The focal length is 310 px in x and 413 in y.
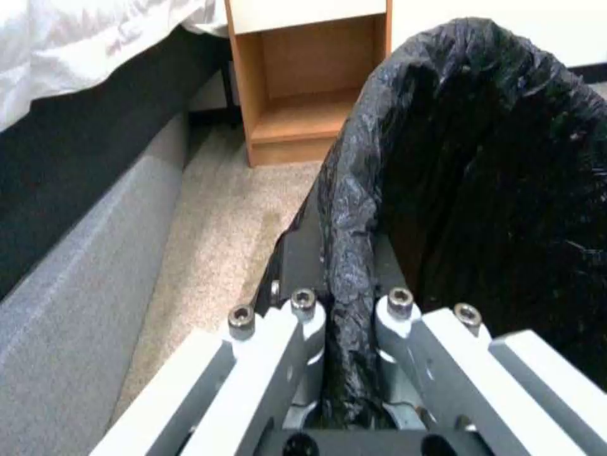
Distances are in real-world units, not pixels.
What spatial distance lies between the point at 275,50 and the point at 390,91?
3.334 ft

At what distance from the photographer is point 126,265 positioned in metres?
0.487

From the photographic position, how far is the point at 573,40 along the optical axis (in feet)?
3.204

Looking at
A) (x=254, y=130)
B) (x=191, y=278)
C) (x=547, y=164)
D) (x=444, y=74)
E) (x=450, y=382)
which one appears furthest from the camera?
(x=254, y=130)

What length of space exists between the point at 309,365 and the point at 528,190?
0.182 m

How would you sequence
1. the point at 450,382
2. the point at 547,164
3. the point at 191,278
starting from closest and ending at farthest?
the point at 450,382
the point at 547,164
the point at 191,278

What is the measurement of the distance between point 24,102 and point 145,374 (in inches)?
12.24

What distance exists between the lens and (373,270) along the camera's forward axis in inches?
3.96

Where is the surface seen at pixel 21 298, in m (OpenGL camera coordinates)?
(-0.297, -0.057, -0.320)

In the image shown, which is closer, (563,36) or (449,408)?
(449,408)

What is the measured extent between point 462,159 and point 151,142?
1.990 ft

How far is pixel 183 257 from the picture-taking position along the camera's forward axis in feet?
2.127

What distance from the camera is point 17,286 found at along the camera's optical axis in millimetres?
325

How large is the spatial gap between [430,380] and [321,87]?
3.545 ft

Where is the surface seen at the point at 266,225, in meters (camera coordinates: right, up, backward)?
(-0.084, 0.002, -0.698)

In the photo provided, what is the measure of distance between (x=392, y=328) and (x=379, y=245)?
33mm

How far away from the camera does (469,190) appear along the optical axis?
197mm

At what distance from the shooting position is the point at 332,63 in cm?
104.6

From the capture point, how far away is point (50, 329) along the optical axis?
13.13 inches

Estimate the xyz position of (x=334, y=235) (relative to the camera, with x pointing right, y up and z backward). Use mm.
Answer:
(10, -2, -103)

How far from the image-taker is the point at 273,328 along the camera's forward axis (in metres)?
0.082

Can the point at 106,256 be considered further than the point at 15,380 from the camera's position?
Yes

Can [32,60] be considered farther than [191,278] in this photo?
No
